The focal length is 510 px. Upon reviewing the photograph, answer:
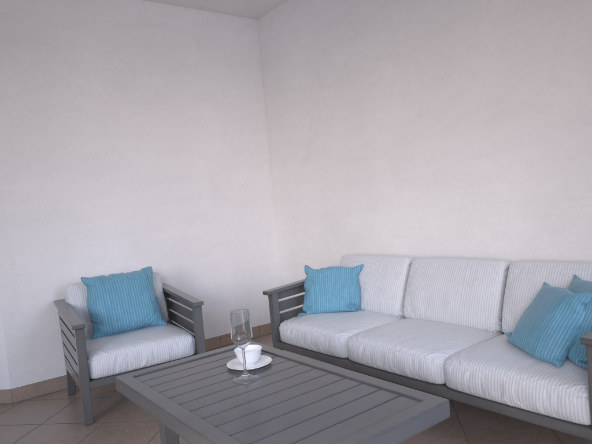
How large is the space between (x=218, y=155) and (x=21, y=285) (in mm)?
1844

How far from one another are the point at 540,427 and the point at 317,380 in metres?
1.22

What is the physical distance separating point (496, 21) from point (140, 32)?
8.77 ft

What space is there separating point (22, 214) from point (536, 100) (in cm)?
333

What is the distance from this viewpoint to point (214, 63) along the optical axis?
4.46 meters

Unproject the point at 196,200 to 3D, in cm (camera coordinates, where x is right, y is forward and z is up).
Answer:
(-84, 432, 18)

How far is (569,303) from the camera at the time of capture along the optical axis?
85.0 inches

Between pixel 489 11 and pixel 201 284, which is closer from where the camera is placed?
pixel 489 11

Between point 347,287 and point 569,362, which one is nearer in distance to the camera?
point 569,362

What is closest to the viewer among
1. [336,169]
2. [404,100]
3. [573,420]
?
[573,420]

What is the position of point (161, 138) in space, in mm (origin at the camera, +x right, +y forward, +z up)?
(-1093, 4150, 676)

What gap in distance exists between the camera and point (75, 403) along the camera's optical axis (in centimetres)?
335

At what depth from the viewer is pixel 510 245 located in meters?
2.95

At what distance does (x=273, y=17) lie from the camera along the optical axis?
454cm

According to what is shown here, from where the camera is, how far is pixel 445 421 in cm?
260

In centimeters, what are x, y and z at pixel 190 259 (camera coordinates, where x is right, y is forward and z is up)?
(-88, 428, -32)

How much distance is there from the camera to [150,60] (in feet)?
13.5

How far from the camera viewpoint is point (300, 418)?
1683 mm

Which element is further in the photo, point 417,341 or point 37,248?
point 37,248

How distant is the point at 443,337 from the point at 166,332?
177 cm

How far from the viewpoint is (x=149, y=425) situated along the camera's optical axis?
290 cm

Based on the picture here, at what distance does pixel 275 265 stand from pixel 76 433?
7.59 ft

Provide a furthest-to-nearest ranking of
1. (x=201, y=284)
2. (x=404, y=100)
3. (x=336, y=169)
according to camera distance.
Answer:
(x=201, y=284) → (x=336, y=169) → (x=404, y=100)
